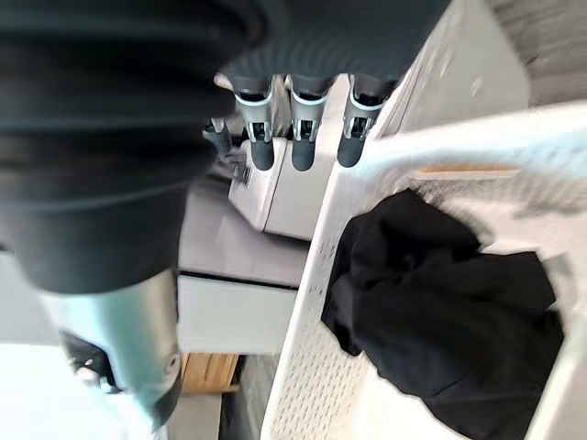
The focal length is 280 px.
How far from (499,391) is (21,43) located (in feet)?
1.024

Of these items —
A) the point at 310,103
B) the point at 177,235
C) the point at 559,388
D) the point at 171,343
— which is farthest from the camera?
the point at 559,388

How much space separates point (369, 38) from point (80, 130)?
63 millimetres

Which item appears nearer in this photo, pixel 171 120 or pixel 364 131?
pixel 171 120

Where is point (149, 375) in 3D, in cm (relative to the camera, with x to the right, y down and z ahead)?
(-5.0, 5.3, 10.2)

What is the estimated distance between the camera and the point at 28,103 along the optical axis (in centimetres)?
4.5

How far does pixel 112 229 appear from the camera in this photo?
0.067 metres

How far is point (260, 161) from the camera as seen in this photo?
7.16 inches

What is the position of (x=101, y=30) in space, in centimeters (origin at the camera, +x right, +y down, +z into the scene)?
(-2.8, -3.1, 4.2)

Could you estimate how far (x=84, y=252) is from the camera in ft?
0.223

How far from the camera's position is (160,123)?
5.7cm

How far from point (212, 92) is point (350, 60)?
0.116 ft

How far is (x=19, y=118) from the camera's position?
1.83 inches

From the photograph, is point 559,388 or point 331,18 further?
point 559,388

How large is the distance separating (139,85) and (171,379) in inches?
4.61

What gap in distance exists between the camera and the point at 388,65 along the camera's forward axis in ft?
0.233

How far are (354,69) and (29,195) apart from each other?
8.0cm

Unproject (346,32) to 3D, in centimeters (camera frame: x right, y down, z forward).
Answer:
(1.3, -4.3, 6.0)

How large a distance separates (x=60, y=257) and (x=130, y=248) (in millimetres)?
15

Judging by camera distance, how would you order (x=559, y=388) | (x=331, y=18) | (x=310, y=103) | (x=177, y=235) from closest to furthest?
(x=331, y=18)
(x=177, y=235)
(x=310, y=103)
(x=559, y=388)

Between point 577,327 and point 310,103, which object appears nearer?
point 310,103

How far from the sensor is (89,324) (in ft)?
0.272

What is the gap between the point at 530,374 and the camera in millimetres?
213
